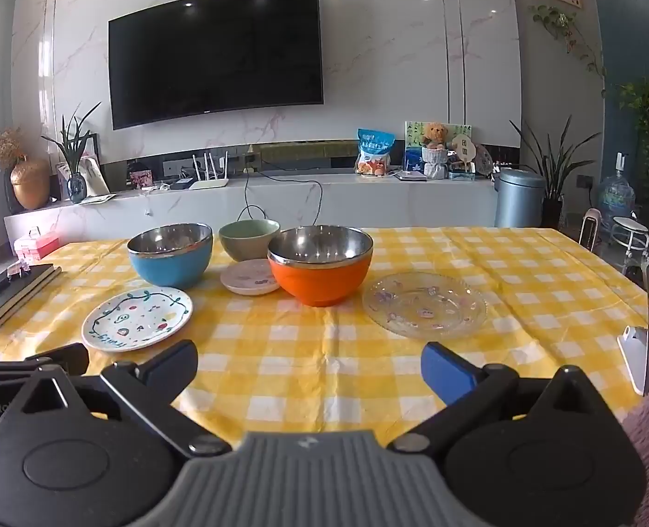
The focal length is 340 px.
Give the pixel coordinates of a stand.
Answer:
[633, 356]

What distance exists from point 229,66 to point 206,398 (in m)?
1.767

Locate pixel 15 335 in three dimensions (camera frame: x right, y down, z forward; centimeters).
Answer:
(-43.4, 10.4, 33.6)

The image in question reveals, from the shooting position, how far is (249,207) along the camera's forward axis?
1.700 m

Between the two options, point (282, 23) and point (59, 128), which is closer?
point (282, 23)

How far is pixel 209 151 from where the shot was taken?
5.989 feet

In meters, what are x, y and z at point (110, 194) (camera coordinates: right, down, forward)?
(-1.290, -0.416, 1.785)

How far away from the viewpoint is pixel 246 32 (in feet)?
4.886

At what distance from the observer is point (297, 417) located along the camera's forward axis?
265mm

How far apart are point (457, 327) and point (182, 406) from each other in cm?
29.8

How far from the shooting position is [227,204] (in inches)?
66.69

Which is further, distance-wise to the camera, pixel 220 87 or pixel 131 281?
pixel 220 87

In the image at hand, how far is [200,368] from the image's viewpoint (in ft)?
1.049

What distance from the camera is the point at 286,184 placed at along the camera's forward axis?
166.5 centimetres

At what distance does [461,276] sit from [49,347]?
1.879 feet

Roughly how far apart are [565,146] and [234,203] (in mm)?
2087

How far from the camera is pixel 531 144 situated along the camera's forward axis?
70.29 inches

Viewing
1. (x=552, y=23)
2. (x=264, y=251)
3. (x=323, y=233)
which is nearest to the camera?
(x=323, y=233)
